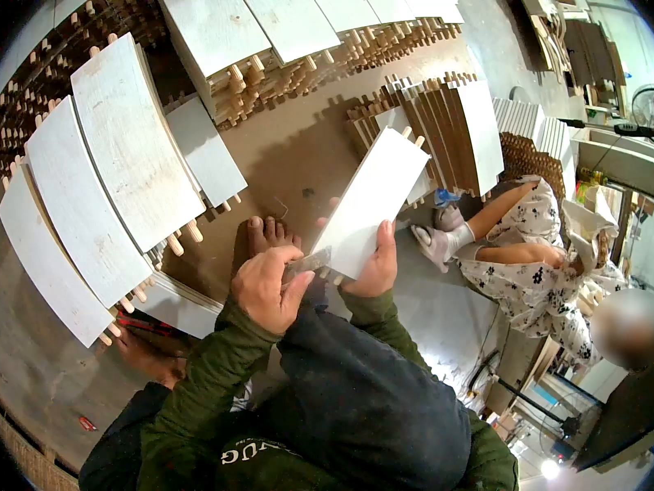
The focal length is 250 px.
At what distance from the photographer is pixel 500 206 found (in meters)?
0.624

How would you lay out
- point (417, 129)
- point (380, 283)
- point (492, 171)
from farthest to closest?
point (417, 129) > point (492, 171) > point (380, 283)

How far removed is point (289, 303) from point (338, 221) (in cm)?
10.5

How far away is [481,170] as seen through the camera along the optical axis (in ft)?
1.116

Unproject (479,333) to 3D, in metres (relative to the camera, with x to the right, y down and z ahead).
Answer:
(0.964, 0.559, 1.311)

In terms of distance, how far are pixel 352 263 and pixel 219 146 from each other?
0.883ft

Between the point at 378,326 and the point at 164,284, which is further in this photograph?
the point at 164,284

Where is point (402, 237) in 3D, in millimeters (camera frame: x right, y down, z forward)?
(240, -25, 770)

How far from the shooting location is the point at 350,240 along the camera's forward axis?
28.3cm

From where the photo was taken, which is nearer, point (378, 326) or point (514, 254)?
point (378, 326)

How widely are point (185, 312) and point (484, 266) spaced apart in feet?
2.514

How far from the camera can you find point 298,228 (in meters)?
0.474

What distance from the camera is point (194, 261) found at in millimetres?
405

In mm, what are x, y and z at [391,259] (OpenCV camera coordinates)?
(71, 15, 272)

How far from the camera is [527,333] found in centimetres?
67.8

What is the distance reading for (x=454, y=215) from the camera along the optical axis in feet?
2.487

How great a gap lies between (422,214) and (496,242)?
0.925ft

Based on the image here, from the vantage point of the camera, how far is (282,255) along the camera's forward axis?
24.9cm

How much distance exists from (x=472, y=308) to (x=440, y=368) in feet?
1.285

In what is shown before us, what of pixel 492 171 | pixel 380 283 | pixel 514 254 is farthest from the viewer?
pixel 514 254

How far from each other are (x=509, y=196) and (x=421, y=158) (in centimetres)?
55.0

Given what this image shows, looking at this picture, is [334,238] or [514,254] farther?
[514,254]

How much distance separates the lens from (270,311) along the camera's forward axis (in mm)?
245
